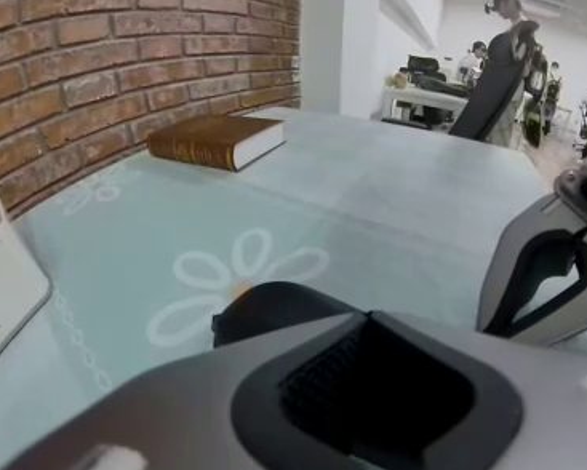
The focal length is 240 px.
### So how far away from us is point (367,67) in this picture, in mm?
915 mm.

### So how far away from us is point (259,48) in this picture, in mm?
680 mm.

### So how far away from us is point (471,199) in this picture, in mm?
288 mm.

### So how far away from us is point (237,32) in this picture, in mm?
589 mm.

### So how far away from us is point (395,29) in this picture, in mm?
1633 mm.

